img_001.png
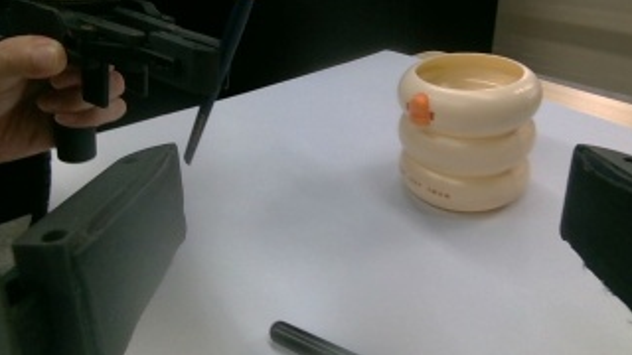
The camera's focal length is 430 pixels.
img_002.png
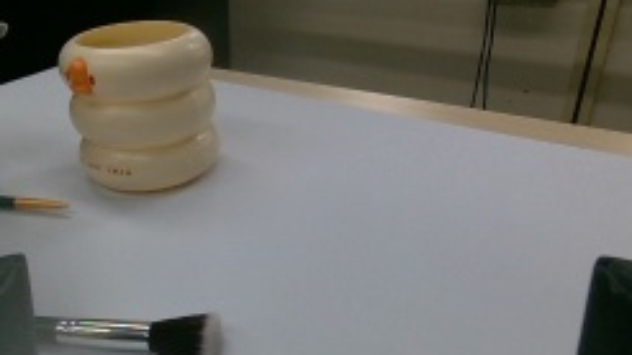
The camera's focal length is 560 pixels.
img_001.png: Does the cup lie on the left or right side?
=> right
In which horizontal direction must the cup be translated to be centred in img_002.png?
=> right
